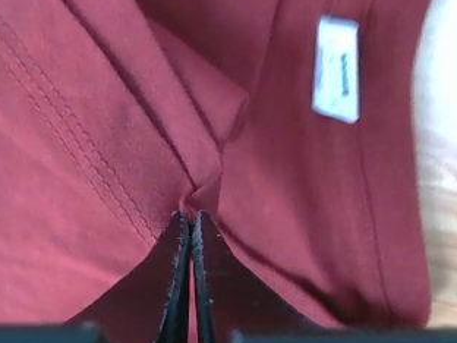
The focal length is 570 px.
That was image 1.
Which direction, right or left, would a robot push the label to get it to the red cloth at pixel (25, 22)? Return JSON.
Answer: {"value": "left"}
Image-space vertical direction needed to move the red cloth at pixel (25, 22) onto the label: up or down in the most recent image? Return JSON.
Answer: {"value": "down"}
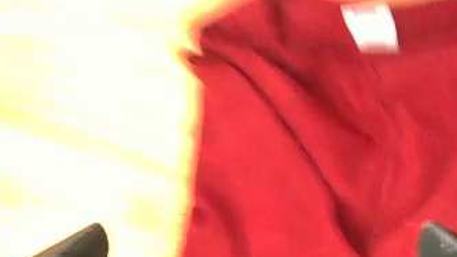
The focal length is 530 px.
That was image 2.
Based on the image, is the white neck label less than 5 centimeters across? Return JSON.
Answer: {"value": true}
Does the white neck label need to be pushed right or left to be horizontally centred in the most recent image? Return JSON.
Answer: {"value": "left"}
